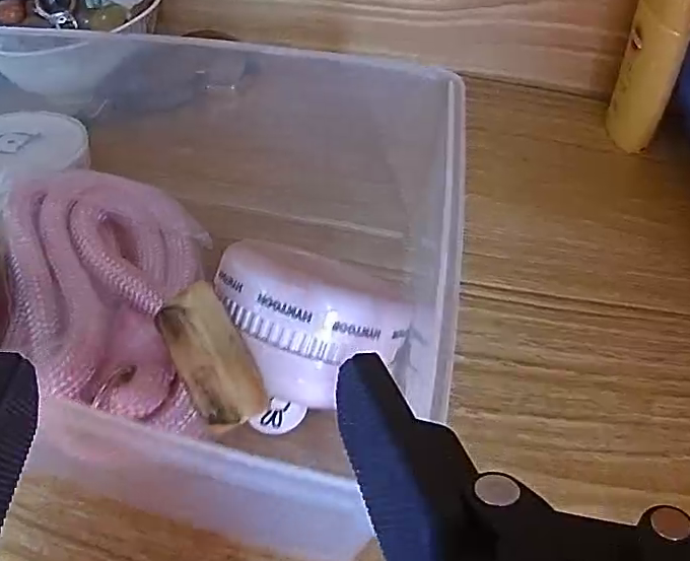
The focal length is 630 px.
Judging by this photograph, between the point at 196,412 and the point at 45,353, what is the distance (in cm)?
4.7

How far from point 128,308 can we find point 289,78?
10.8cm

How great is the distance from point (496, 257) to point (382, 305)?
0.109 metres

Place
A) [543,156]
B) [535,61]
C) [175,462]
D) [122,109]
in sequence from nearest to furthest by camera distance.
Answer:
[175,462] < [122,109] < [543,156] < [535,61]

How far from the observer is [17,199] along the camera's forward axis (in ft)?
0.627

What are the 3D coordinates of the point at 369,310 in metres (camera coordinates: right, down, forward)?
(0.007, 0.008, 0.171)

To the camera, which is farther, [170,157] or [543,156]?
[543,156]

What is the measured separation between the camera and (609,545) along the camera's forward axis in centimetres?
8.0

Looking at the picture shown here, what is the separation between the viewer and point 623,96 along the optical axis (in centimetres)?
30.6

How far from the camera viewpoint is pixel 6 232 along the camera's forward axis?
0.597 feet

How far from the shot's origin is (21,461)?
3.69 inches

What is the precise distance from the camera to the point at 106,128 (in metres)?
0.271

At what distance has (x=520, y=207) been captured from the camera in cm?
28.7

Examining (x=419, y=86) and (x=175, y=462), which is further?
(x=419, y=86)

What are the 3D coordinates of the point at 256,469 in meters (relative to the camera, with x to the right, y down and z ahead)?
(-0.017, 0.039, 0.124)

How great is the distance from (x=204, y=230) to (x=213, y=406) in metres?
0.101

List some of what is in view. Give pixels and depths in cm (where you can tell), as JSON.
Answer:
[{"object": "pink round case", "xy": [316, 316], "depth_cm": 16.5}, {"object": "clear plastic bin", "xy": [442, 189]}, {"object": "pink rope", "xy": [92, 270]}]

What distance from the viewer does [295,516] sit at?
0.147m
